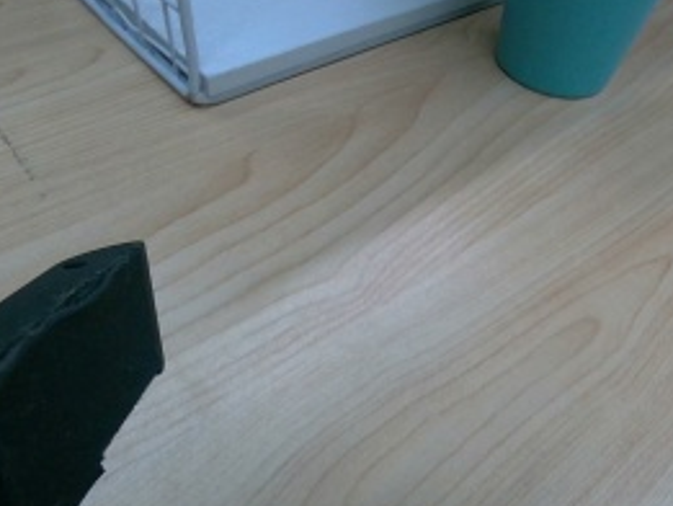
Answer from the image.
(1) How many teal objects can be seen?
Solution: There is one teal object in view.
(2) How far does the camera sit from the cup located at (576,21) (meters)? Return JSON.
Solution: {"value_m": 0.238}
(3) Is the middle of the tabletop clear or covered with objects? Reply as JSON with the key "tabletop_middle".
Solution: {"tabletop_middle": "clear"}
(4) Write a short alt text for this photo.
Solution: A wood-grain tabletop with a teal cup-like object and a wire-framed tray at the top edge, and a black gripper part at the lower left.
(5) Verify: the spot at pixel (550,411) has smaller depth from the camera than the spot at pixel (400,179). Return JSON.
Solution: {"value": true}
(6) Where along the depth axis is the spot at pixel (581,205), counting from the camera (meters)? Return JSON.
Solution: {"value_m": 0.219}
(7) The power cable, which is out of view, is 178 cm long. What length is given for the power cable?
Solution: 178 cm
